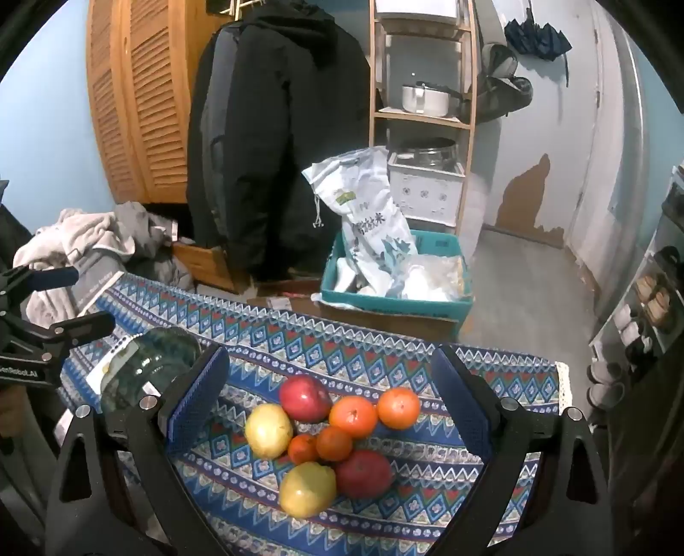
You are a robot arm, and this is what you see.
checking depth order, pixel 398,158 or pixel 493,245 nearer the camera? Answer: pixel 398,158
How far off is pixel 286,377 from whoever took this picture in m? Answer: 0.403m
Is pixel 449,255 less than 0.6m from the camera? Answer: no
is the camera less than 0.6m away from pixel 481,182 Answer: no
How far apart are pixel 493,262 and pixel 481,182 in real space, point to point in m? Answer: 0.505m
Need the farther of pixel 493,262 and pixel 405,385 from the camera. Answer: pixel 493,262
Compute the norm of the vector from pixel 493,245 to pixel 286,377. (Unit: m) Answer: 1.427m
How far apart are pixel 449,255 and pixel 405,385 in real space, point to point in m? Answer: 0.469m
